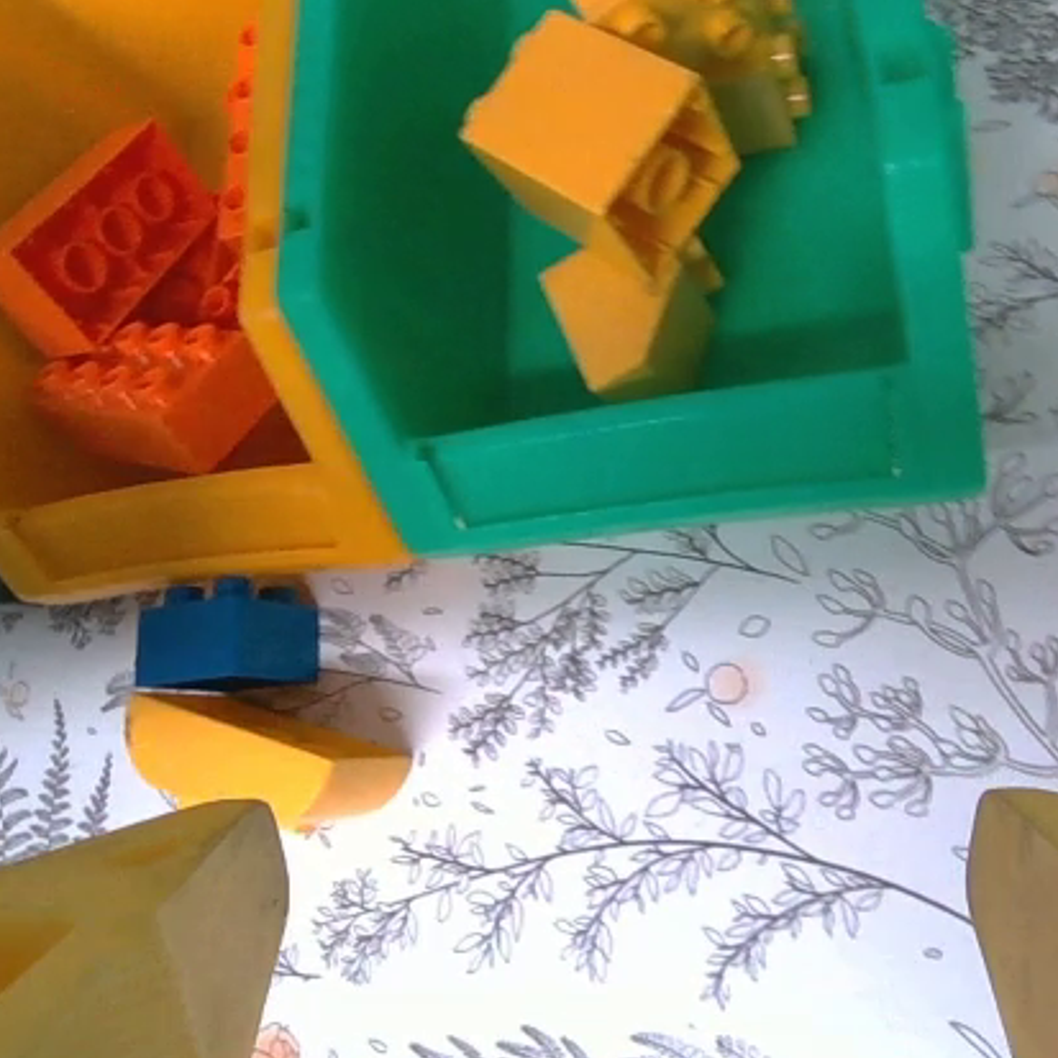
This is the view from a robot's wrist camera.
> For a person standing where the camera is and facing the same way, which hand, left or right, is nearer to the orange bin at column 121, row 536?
Left.
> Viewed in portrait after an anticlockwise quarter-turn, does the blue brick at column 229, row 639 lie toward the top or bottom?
Bottom.
